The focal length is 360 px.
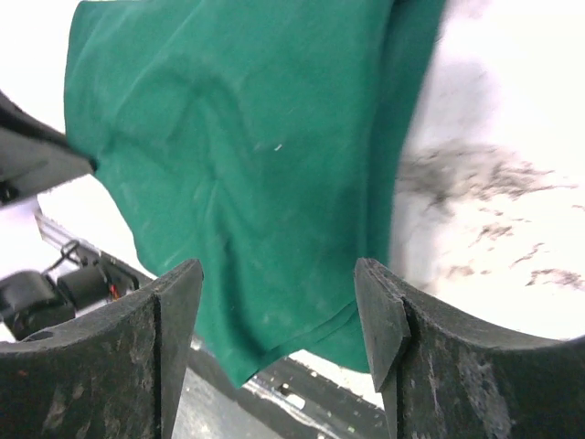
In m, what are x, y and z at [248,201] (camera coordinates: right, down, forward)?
(-0.027, -0.011, 0.211)

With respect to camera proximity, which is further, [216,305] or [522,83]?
[216,305]

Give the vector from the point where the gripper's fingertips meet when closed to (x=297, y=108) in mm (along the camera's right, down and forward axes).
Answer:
(8, -67, 8)

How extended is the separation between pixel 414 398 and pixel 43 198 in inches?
30.31

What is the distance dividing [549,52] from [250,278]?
0.648ft

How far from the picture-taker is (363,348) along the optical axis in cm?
20.8

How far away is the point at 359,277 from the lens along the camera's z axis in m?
0.141

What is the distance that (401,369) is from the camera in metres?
0.091

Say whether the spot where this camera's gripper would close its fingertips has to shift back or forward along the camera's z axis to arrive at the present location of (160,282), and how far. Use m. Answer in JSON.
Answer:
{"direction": "back", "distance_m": 0.036}

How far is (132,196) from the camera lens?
28.4 centimetres

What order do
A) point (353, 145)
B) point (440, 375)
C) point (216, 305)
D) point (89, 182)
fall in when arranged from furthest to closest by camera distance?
point (89, 182)
point (216, 305)
point (353, 145)
point (440, 375)

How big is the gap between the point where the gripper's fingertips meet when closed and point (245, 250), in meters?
0.088

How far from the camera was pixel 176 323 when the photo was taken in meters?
0.114

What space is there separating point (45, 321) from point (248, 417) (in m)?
0.303

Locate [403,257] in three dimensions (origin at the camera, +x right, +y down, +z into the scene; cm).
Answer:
(7.2, 2.4, 23.6)

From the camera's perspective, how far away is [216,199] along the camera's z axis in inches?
9.21

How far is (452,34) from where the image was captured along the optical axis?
0.578 feet

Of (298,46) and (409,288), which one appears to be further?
(298,46)

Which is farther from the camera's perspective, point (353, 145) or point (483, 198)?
point (483, 198)

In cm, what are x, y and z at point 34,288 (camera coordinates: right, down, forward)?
(-35.3, 9.1, 48.3)

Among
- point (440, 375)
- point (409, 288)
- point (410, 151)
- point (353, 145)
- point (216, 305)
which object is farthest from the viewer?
point (216, 305)

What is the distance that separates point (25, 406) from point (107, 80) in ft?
0.842

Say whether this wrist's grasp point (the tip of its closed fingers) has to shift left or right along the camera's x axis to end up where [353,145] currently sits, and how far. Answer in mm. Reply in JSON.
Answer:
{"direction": "right", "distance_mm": 31}

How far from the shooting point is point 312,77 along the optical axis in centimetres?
15.0

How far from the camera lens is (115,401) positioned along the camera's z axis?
0.242 feet

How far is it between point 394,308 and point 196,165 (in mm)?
178

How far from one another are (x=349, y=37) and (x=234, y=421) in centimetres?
48.1
